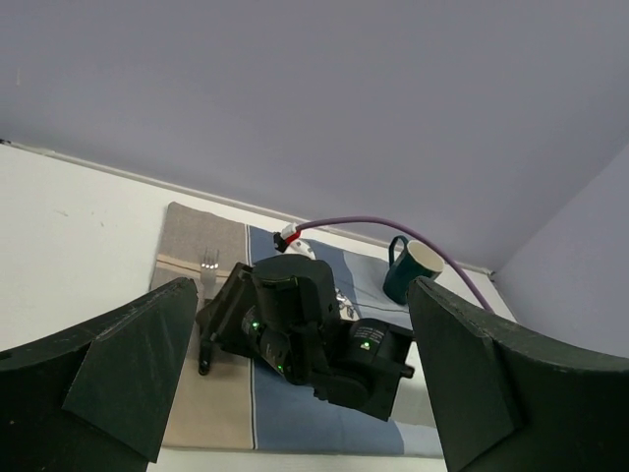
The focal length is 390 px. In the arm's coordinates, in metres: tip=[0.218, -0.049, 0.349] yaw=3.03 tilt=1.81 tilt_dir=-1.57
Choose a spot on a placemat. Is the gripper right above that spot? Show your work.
Placemat: pixel (241, 407)
Spot straight below the gripper: below the image
Offset right in the image ≈ 0.060 m
Offset up in the image ≈ 0.143 m
Image right, in the arm's axes = (cos(yaw), sin(yaw)) = (cos(3.03), sin(3.03)) = (-0.994, 0.111)
Image up, in the arm's axes = (-sin(yaw), cos(yaw)) = (-0.111, -0.994)
Move = offset right × image right + offset up × image up = 0.060 × (-0.994, 0.111) + 0.143 × (-0.111, -0.994) = (-0.076, -0.135) m
Target = tip + move = (0.218, -0.049) + (-0.076, -0.135) = (0.142, -0.184) m
Distance to move = √((-0.076)² + (-0.135)²) = 0.155 m
Lined up (within 0.02 m)? 0.155 ≥ 0.02, so no
